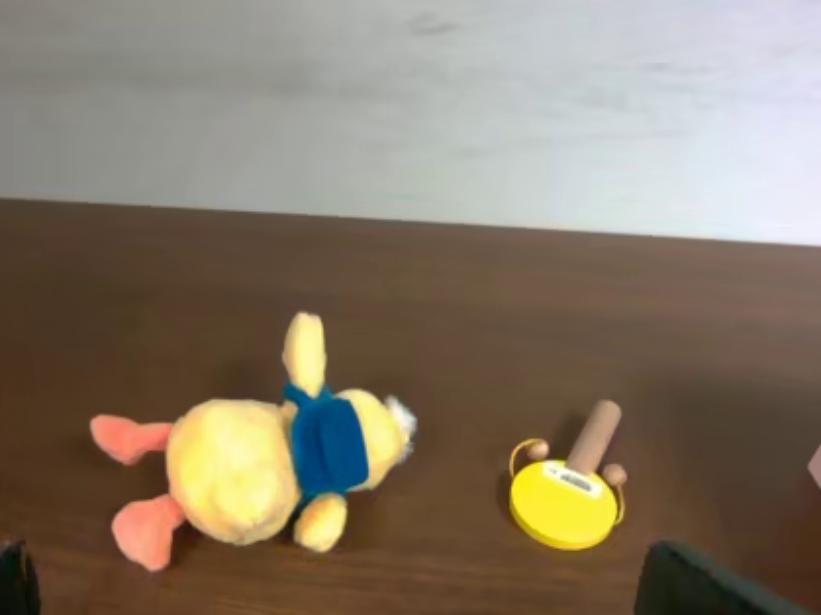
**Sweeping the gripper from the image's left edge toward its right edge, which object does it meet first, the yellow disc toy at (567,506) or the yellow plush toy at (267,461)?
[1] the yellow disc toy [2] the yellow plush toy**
[2]

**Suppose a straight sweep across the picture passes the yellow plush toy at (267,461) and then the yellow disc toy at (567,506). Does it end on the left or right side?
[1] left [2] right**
[2]

